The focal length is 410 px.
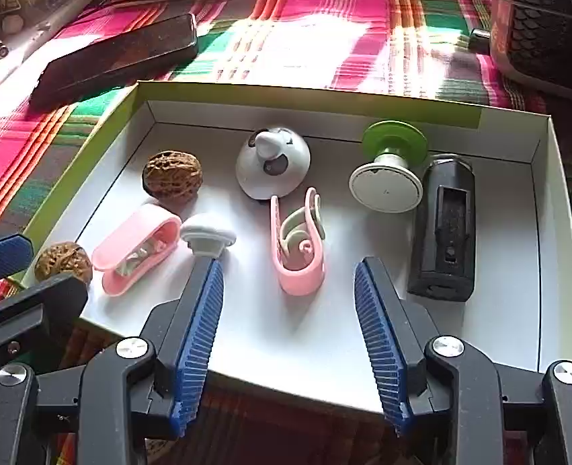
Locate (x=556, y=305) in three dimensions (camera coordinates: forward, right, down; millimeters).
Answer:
(138, 107, 33)

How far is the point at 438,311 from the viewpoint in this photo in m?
0.164

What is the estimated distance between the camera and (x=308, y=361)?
6.41 inches

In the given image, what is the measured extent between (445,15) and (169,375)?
34.4 centimetres

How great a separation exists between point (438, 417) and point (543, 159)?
0.159 meters

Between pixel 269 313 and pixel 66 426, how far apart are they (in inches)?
4.46

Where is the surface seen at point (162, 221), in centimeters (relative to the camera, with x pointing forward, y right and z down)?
(18.7, -5.7, -0.4)

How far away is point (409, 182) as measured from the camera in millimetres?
172

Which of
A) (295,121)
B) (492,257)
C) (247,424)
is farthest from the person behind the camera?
(295,121)

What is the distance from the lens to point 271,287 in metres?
0.184

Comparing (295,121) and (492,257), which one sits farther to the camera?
(295,121)

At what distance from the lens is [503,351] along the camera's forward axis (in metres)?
0.149

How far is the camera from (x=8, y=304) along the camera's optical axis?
0.367ft

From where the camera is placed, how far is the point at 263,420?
6.02 inches

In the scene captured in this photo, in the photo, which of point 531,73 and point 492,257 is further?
point 531,73

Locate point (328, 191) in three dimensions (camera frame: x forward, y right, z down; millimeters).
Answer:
(208, 21, -21)

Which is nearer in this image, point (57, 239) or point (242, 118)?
point (57, 239)

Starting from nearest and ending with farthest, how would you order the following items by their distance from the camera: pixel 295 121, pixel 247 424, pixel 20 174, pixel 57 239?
pixel 247 424 → pixel 57 239 → pixel 295 121 → pixel 20 174

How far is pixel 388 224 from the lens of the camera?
0.192 metres

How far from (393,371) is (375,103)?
0.151 m

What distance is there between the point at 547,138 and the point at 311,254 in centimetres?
12.8

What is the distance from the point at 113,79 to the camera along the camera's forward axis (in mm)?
300

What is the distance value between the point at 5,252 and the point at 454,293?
7.36 inches
